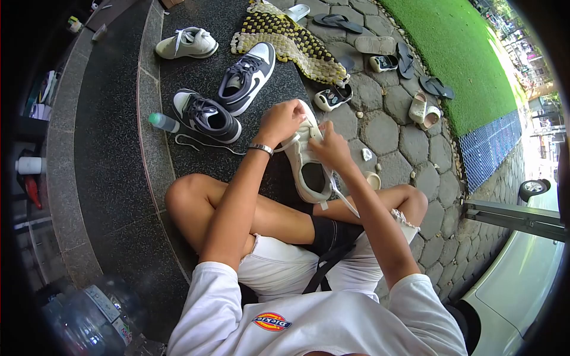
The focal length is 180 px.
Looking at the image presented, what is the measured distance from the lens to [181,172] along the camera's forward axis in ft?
1.704

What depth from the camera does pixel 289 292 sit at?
1.342ft

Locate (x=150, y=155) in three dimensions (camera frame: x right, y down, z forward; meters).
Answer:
(-0.403, -0.080, 0.405)

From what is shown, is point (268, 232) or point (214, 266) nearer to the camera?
point (214, 266)

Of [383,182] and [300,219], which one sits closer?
[300,219]

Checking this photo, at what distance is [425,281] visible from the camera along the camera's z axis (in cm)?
23.5

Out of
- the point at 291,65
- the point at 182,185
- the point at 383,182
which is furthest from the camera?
the point at 383,182

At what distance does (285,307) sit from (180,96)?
629 millimetres

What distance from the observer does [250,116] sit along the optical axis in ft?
1.724

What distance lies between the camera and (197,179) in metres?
0.354

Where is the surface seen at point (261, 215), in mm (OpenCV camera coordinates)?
(-65, 69, 382)

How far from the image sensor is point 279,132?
1.197ft

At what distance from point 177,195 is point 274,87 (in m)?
0.427

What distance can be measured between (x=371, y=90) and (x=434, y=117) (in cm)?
37.6

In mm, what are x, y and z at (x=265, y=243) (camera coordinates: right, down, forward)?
(-59, 133, 388)

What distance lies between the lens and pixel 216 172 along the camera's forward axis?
52.4 cm

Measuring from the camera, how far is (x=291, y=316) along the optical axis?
0.251 metres

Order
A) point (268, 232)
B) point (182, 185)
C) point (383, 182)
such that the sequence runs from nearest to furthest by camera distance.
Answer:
point (182, 185), point (268, 232), point (383, 182)

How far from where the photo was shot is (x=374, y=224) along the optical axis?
13.60 inches

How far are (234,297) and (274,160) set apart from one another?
0.393m

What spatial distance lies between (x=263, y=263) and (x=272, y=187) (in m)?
0.232

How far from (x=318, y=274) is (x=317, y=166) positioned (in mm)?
293

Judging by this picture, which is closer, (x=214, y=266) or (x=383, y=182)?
(x=214, y=266)
